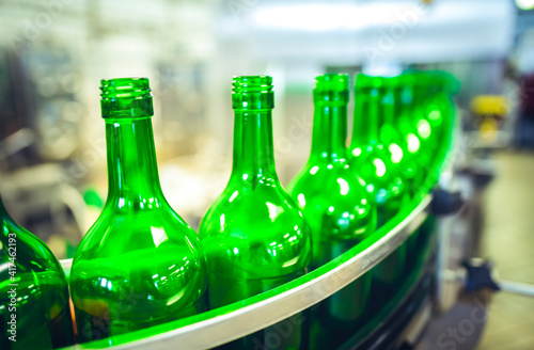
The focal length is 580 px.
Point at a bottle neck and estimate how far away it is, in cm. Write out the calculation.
Location: (131, 163)
Edge pixels: (127, 118), (137, 208)
Size in pixels = sqrt((137 - 127)^2 + (208 - 118)^2) = 91 px
Actual size: about 5.5 cm
Depth = focal length * actual size / size in pixels = 580 * 5.5 / 91 = 35.1 cm
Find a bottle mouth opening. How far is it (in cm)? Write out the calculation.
Location: (126, 98)
Edge pixels: (100, 95), (151, 99)
Size in pixels = sqrt((151 - 100)^2 + (99 - 95)^2) = 51 px
Actual size: about 2.9 cm
Depth = focal length * actual size / size in pixels = 580 * 2.9 / 51 = 33.0 cm
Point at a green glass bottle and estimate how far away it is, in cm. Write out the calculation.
Location: (334, 202)
Edge pixels: (326, 76), (341, 336)
Size in pixels = sqrt((341 - 326)^2 + (336 - 76)^2) = 260 px
Actual size: about 20.2 cm
Depth = focal length * actual size / size in pixels = 580 * 20.2 / 260 = 45.1 cm
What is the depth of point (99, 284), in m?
0.35
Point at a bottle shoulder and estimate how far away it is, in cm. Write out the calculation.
Location: (138, 235)
Edge pixels: (83, 237), (195, 233)
Size in pixels = sqrt((195 - 83)^2 + (237 - 233)^2) = 112 px
Actual size: about 6.9 cm
Depth = focal length * actual size / size in pixels = 580 * 6.9 / 112 = 35.7 cm
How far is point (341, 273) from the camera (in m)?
0.37
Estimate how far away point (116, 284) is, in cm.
35.0
